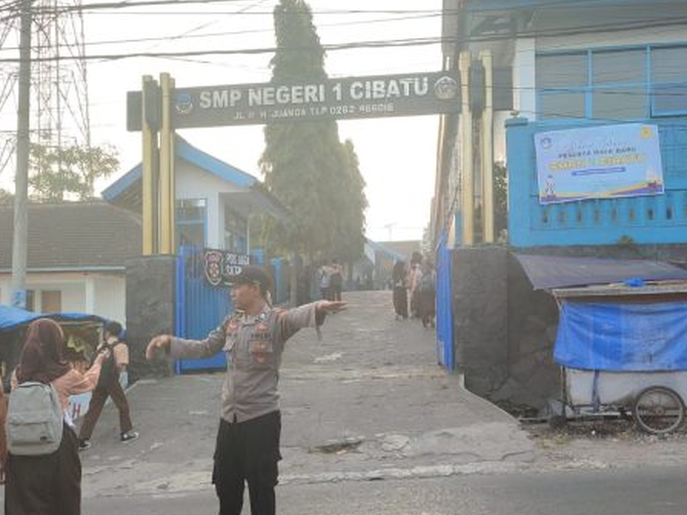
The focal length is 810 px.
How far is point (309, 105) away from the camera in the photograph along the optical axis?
12748mm

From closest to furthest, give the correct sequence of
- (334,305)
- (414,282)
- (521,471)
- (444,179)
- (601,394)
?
(334,305)
(521,471)
(601,394)
(414,282)
(444,179)

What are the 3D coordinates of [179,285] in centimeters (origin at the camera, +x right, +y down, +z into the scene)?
(-257, 43, 1261)

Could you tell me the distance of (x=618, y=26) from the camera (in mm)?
12580

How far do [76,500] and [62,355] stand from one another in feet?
2.47

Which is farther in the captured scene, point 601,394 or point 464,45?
point 464,45

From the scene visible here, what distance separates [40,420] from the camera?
13.0 ft

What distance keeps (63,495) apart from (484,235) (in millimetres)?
8521

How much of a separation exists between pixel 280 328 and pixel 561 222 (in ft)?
24.8

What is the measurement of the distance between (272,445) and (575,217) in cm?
789

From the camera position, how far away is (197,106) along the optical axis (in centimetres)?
1311

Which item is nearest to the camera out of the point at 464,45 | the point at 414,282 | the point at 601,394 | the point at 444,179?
the point at 601,394

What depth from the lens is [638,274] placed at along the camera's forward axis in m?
9.87

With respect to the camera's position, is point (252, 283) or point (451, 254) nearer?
point (252, 283)

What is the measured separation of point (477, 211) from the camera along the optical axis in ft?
48.4

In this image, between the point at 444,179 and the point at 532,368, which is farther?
the point at 444,179

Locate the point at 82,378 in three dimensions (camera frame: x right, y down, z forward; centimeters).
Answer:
(-146, 68, 446)

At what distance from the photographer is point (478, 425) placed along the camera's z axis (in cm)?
917

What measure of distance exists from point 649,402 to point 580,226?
3.17 metres

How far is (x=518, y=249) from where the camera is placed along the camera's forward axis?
11293 mm

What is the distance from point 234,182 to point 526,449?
12.2 meters

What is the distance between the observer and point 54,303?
82.4 ft

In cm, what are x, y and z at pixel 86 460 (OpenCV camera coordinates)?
(-283, 224, 883)
